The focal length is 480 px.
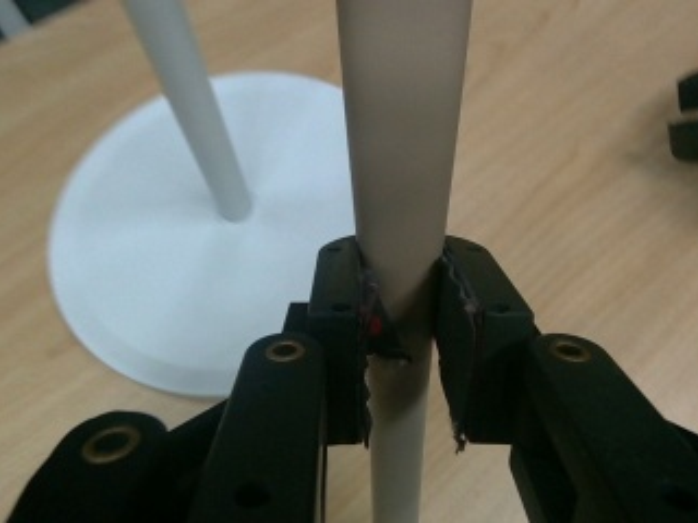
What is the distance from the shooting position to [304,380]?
66mm

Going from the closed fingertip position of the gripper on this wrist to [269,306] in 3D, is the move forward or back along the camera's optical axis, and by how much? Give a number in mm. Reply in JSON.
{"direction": "forward", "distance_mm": 132}

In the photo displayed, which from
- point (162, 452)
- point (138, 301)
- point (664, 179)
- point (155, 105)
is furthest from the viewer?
point (155, 105)

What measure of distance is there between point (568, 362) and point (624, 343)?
20.0cm

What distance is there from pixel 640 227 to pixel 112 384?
0.296 metres

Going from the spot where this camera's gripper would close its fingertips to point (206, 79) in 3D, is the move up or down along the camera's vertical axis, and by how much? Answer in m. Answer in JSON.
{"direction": "up", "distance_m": 0.075}

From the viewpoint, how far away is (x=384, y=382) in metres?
0.107

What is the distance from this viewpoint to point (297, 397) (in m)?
0.063

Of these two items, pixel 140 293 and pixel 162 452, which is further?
pixel 140 293

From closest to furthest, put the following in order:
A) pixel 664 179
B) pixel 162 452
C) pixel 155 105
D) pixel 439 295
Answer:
pixel 162 452
pixel 439 295
pixel 664 179
pixel 155 105

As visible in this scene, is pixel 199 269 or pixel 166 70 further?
pixel 199 269

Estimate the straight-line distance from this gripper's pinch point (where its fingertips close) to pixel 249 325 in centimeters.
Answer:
14.5

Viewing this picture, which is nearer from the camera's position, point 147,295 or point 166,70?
point 166,70

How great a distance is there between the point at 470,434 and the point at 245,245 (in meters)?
0.197

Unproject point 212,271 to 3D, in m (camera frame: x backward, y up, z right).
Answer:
(-0.254, -0.005, -0.073)

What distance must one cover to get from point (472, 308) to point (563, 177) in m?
0.237

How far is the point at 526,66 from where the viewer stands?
12.67 inches

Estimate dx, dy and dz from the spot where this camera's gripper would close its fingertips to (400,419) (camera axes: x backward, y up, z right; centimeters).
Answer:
(-0.7, -3.8, 0.1)

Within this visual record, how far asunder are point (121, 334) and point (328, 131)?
163mm

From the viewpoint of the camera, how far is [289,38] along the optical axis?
0.342 m

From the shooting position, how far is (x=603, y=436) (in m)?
0.055

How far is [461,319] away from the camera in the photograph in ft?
0.269

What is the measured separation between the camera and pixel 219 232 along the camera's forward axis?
0.264 m

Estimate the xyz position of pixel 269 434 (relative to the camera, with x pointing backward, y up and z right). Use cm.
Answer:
(-5.7, -2.1, -1.0)

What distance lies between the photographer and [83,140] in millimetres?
308

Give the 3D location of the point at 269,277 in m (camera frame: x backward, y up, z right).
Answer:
(-0.251, -0.009, -0.042)

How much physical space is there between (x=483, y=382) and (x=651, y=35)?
364 millimetres
